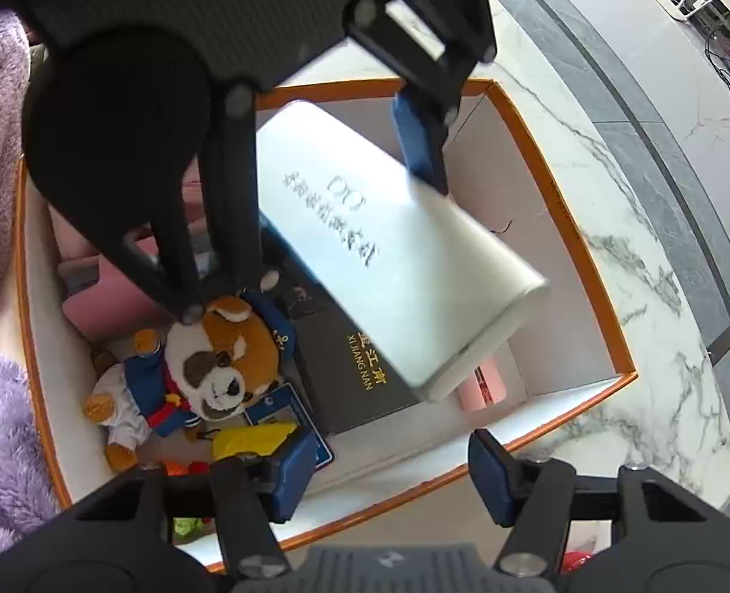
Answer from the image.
Which is closer: point column 533, row 251, point column 706, row 273?
=> point column 533, row 251
From this vantage point, how far off is point column 516, row 120? Use inches. No need to be exact.
=> 11
the depth at point column 600, row 440? Use inches. No need to be exact.
=> 13
